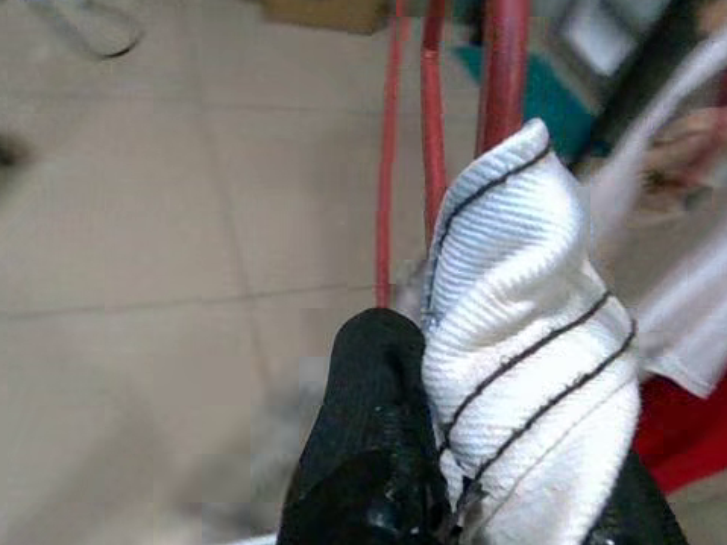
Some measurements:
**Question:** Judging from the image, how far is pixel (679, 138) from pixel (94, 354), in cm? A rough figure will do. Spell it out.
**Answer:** Seventy-nine centimetres

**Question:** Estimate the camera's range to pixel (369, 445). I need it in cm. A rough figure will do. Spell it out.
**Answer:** Six centimetres

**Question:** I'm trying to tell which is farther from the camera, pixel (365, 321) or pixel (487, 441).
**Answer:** Pixel (365, 321)

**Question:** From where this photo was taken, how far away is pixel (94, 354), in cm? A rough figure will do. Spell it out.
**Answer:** Eighty-eight centimetres

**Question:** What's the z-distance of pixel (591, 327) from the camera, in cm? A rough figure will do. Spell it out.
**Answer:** Six centimetres

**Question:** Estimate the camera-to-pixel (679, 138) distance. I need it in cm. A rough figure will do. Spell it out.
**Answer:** Forty-nine centimetres

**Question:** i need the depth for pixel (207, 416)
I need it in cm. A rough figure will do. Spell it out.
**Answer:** Eighty-six centimetres

